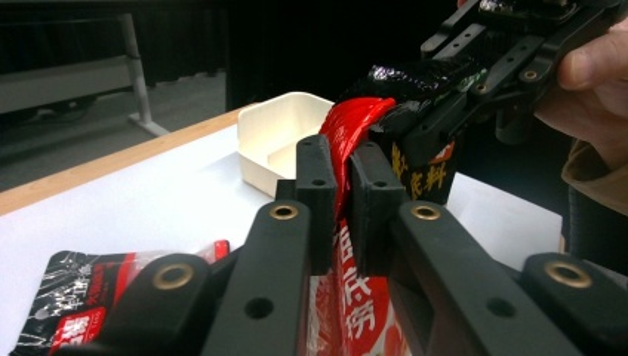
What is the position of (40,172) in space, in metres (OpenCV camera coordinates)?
(-1.189, -0.024, 1.387)

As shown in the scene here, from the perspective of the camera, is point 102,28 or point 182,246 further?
point 102,28

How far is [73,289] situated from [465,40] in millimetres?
354

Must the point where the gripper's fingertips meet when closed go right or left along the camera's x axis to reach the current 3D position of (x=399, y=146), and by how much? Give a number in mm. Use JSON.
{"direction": "right", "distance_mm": 35}

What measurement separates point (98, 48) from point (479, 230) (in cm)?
207.2

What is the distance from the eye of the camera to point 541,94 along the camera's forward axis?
0.167 metres

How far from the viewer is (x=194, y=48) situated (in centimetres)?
227.0

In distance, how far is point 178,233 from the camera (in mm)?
348

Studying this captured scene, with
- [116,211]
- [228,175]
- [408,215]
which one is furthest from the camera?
[228,175]

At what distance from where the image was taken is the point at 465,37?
19.6 centimetres

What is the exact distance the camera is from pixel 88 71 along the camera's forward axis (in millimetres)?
1486

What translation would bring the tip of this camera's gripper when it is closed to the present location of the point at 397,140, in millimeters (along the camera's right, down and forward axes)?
(34, -13, 40)

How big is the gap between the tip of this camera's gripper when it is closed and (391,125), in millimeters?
48

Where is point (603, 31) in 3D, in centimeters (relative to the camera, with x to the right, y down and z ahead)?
(15.2, -7.7, 16.8)

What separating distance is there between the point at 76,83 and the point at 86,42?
370mm

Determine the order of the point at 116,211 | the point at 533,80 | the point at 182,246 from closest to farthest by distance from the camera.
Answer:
the point at 533,80 < the point at 182,246 < the point at 116,211

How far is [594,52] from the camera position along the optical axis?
0.529 feet

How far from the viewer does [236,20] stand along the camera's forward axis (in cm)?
138.4

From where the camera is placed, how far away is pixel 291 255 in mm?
60

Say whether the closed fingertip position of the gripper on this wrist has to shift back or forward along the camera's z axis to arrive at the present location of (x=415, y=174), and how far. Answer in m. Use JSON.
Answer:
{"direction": "forward", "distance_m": 0.063}

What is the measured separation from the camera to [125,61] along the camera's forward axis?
158.2 cm

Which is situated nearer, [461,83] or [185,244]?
[461,83]

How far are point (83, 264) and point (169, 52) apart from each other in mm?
2217

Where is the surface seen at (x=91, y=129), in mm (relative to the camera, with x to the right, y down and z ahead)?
(-1190, -259, 1703)

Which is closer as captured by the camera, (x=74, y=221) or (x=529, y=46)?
(x=529, y=46)

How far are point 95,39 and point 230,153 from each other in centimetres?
175.5

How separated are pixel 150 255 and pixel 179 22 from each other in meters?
2.237
